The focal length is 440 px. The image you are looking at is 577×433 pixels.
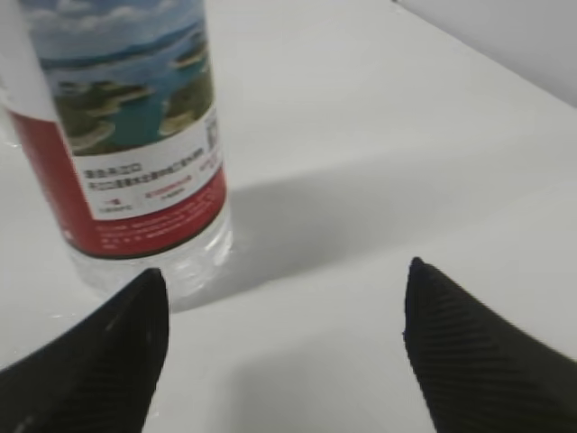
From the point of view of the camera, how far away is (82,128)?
12.4cm

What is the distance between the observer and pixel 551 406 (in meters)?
0.060

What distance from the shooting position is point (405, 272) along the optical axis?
193 mm

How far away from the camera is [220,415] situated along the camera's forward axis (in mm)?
148

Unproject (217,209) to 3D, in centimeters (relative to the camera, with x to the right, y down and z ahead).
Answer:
(-2.9, 0.4, 17.6)

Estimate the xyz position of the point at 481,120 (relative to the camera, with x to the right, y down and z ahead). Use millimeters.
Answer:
(124, -52, 290)

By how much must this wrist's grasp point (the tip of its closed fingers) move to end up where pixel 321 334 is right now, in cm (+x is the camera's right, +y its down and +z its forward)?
(1.3, 2.6, 4.9)

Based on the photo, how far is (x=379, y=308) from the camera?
179mm

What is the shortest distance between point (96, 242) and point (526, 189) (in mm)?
208

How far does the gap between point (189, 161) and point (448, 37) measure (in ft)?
1.090

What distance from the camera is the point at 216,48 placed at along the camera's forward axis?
391mm

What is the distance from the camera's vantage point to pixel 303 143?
0.272 metres

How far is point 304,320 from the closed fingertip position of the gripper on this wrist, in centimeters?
5.9

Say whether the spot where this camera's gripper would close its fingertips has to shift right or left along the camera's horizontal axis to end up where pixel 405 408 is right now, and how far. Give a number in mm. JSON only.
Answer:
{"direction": "right", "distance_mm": 39}

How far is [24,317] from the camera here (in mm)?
178

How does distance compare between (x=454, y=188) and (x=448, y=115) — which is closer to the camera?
(x=454, y=188)

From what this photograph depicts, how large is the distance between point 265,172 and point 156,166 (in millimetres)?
113

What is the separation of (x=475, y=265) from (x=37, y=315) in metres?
0.184

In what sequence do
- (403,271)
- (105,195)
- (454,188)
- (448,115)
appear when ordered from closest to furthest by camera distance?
(105,195), (403,271), (454,188), (448,115)

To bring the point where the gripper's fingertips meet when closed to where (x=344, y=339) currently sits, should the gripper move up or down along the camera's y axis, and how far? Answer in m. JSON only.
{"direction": "down", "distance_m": 0.028}

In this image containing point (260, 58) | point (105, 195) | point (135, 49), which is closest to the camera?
point (135, 49)

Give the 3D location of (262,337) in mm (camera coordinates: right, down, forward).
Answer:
(-11, 53, 170)

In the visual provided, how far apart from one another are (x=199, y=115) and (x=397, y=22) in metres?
0.348

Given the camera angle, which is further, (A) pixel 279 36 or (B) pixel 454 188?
(A) pixel 279 36

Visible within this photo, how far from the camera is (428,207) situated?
8.89 inches

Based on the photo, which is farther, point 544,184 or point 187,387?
point 544,184
